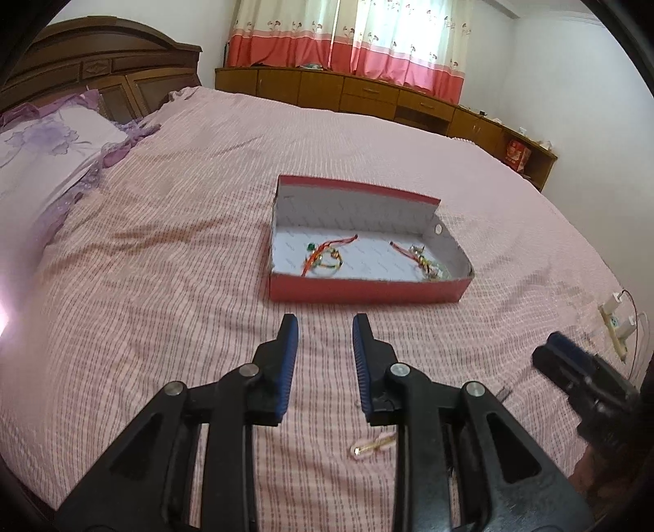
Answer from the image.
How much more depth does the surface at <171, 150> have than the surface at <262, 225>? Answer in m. 0.148
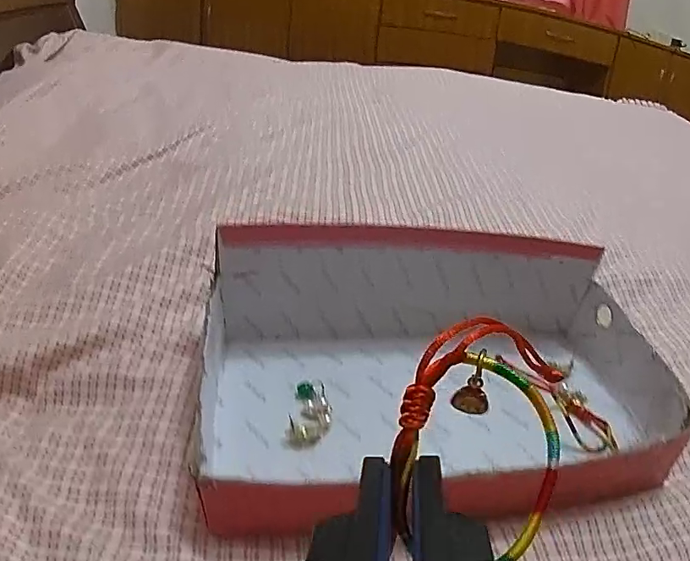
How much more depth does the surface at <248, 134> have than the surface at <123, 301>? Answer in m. 0.350
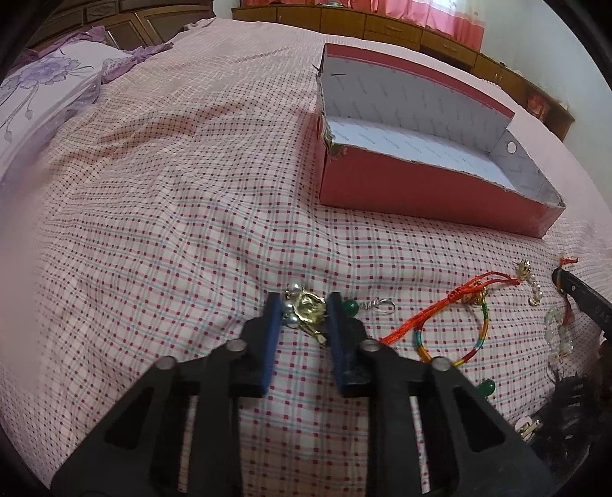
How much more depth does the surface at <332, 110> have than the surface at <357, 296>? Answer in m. 0.101
